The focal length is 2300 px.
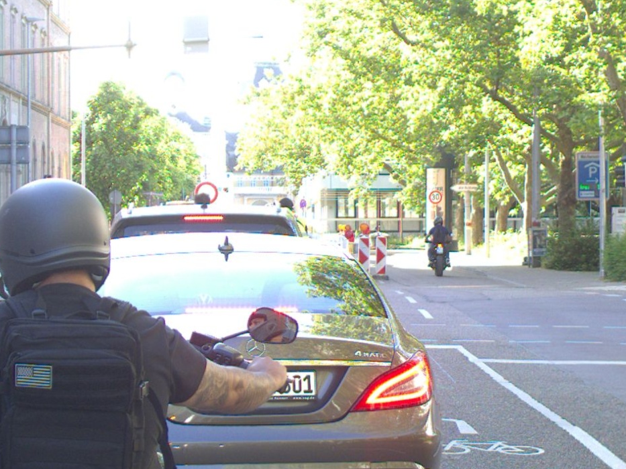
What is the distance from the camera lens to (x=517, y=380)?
2182 cm

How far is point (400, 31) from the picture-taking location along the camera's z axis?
262ft

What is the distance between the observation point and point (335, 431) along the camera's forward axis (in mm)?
9720

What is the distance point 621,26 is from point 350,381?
46469 mm

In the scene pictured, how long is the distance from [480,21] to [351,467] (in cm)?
6162

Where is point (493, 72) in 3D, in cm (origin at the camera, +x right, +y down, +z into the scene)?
(578, -519, 7377)

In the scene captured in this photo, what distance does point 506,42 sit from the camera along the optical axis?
229ft

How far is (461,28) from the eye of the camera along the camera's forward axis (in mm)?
70455

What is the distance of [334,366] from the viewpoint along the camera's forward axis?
975 centimetres

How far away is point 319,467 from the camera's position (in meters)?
9.60

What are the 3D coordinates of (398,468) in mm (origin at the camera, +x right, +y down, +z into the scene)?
(361, 981, 9667)

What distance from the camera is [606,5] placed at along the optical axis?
181 feet

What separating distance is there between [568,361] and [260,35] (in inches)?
1089

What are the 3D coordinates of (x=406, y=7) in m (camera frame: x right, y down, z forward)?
(3.06, -7.38, 75.16)

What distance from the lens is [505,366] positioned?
944 inches
